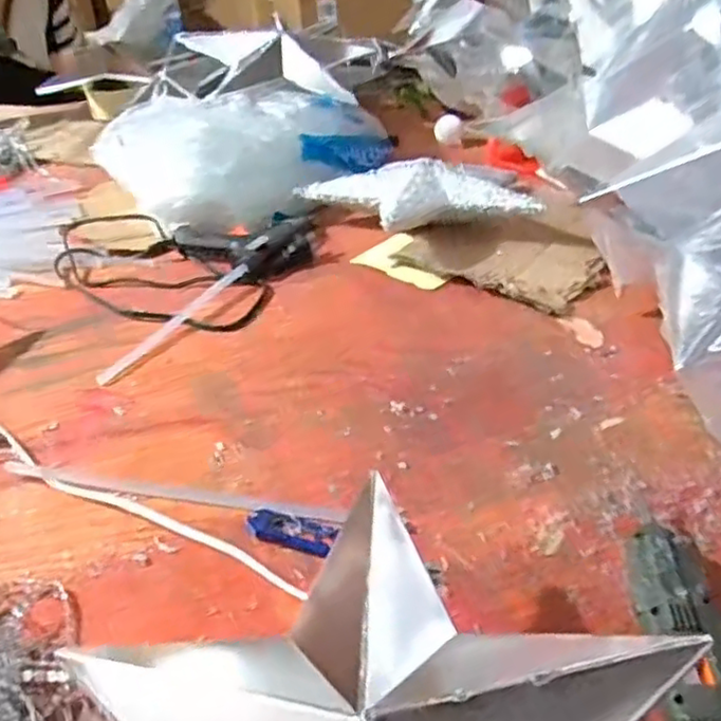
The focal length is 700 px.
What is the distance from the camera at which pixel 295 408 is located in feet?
1.67

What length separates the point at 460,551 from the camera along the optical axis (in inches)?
15.99

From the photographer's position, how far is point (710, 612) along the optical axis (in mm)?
340

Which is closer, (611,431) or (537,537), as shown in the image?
(537,537)

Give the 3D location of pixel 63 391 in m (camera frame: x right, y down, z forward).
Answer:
(-0.228, 0.024, 0.537)

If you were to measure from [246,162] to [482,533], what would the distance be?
0.47 metres

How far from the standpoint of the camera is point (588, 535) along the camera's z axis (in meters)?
0.41

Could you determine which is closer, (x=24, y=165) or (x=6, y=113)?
(x=24, y=165)

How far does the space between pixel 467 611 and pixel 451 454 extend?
0.399 ft

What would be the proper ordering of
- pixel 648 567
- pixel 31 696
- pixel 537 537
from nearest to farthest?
pixel 31 696 → pixel 648 567 → pixel 537 537

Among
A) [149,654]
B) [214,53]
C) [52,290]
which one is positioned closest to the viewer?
[149,654]

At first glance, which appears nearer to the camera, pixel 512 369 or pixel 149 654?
pixel 149 654

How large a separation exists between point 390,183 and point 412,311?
0.15 metres

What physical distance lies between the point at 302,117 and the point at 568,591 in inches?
23.03

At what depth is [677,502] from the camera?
430mm

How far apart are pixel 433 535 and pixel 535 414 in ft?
0.43

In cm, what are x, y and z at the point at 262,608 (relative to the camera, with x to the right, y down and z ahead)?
(-5.3, 13.5, 38.1)

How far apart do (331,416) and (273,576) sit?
138 millimetres

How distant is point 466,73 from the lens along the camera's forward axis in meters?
0.80

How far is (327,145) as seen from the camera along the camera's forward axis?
2.517ft

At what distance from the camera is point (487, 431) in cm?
49.0

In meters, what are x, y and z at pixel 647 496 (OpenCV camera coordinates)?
(0.180, 0.085, 0.439)

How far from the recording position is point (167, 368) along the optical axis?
55.4 cm
